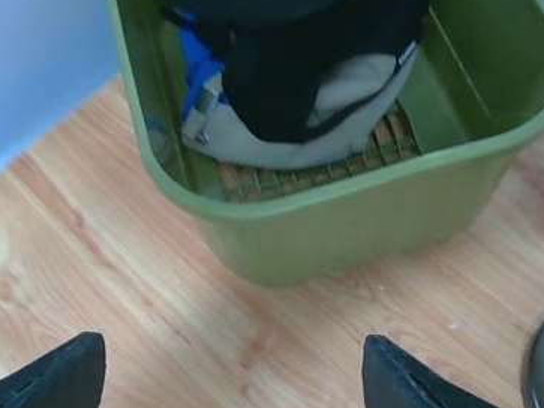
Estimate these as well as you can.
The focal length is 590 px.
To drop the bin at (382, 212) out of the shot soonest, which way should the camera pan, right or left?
left
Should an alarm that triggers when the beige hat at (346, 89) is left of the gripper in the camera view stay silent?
yes
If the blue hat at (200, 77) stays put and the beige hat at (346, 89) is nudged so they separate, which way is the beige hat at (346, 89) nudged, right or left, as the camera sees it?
right
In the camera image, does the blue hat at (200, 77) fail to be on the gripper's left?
no
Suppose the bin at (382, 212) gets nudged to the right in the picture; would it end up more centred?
no
